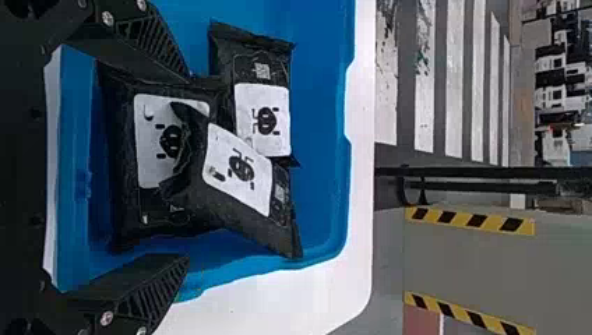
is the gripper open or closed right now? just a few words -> it's open
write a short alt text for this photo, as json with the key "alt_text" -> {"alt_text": "three black packets with white labels in a blue bin, seen from a robot gripper"}
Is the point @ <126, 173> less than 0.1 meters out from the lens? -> no
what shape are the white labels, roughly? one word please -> rectangular
